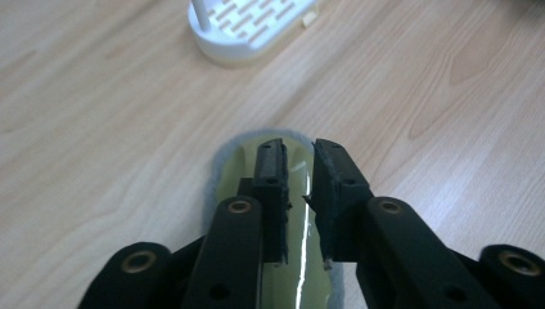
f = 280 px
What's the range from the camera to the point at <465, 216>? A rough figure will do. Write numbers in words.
Eighteen centimetres

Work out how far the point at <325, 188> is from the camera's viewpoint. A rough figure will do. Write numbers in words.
Nine centimetres

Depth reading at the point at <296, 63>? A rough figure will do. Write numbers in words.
Twenty-two centimetres

